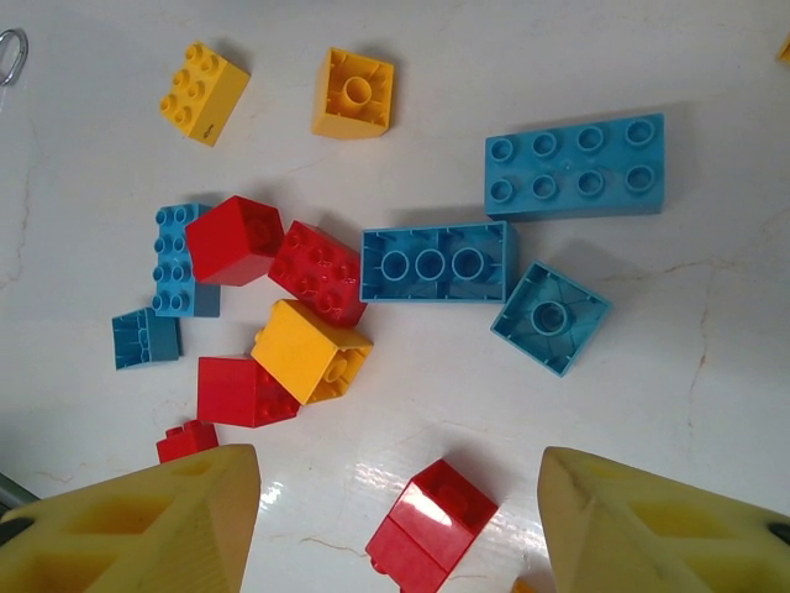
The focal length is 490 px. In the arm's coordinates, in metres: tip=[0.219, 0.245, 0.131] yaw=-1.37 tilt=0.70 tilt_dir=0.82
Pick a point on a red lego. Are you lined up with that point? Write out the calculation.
Red lego: at (432, 529)
Spot straight below the gripper: (525, 401)
Offset right in the image ≈ -0.029 m
Offset up in the image ≈ -0.046 m
Image right, in the arm's axes = (cos(yaw), sin(yaw)) = (cos(-1.37), sin(-1.37)) = (0.199, -0.980)
Image up, in the arm's axes = (-sin(yaw), cos(yaw)) = (0.980, 0.199)
Move = offset right × image right + offset up × image up = -0.029 × (0.199, -0.980) + (-0.046) × (0.980, 0.199) = (-0.051, 0.019) m
New position = tip + move = (0.219, 0.245) + (-0.051, 0.019) = (0.168, 0.264) m
Distance to move = √((-0.051)² + 0.019²) = 0.054 m
Lined up (within 0.02 m)? 0.054 ≥ 0.02, so no
